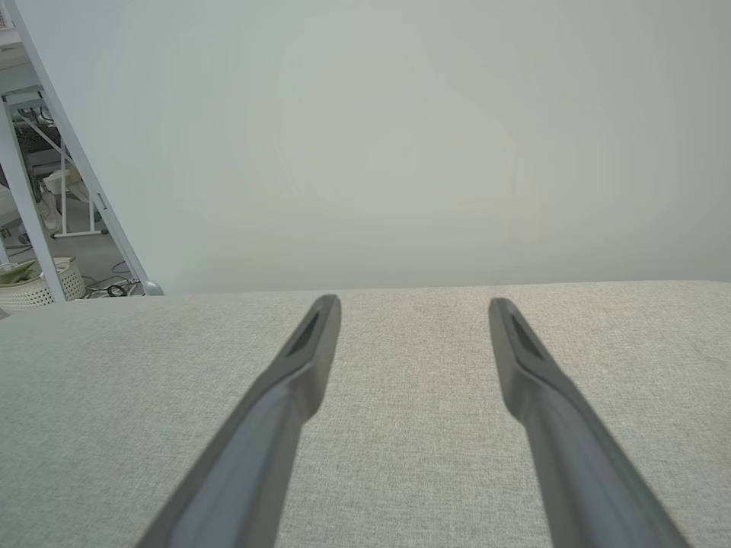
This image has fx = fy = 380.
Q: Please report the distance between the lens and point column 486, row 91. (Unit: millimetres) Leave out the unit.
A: 500
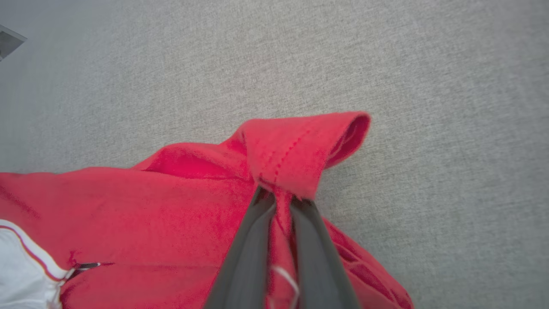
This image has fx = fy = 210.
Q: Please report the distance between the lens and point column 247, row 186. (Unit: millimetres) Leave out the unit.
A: 136
